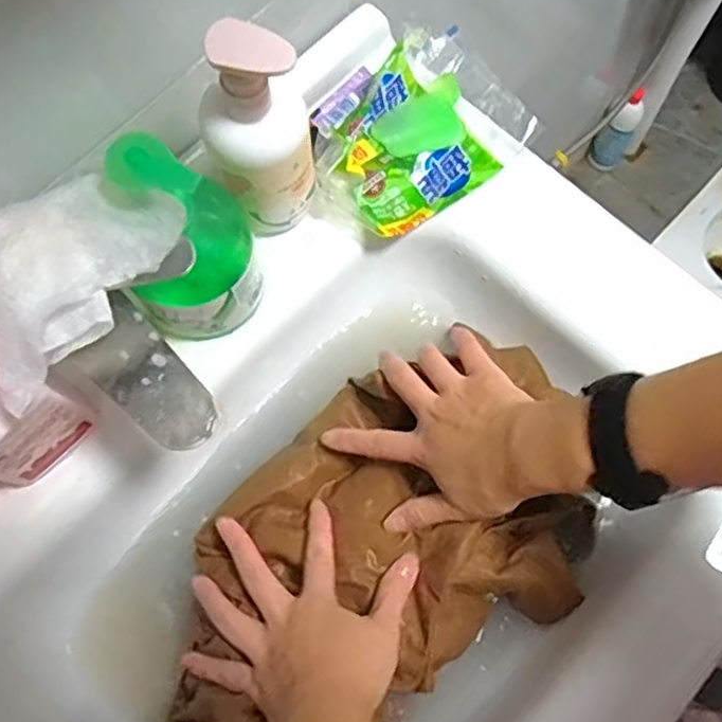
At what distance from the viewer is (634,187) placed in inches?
58.16

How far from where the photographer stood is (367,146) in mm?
527

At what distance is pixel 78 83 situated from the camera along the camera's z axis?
1.567 ft

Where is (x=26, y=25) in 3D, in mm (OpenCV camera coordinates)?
(-199, -201, 455)

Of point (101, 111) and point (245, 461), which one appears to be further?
point (245, 461)

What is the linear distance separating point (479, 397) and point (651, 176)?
1.244 metres

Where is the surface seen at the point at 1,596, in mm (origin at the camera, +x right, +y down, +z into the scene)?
(-227, 150, 469)

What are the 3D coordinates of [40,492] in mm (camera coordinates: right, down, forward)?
(-214, 89, 498)

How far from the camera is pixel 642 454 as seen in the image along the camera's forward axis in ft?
1.055

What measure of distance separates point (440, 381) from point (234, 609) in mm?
192

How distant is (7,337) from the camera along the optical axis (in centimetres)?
35.5

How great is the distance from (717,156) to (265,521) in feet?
4.689

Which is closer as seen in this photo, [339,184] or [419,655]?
[419,655]

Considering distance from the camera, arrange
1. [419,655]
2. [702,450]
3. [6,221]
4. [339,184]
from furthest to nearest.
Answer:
[339,184] > [419,655] > [6,221] > [702,450]

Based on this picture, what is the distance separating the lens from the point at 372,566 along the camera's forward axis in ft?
1.513

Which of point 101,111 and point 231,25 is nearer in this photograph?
point 231,25

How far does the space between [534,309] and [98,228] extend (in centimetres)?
29.5

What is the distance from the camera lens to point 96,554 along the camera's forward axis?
506 millimetres

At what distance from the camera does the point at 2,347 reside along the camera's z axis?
1.182 feet

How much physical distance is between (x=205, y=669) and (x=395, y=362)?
0.229m

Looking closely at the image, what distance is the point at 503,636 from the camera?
0.477 metres

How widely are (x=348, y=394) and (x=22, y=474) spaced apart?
213 mm

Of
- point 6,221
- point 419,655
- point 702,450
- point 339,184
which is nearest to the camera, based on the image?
point 702,450
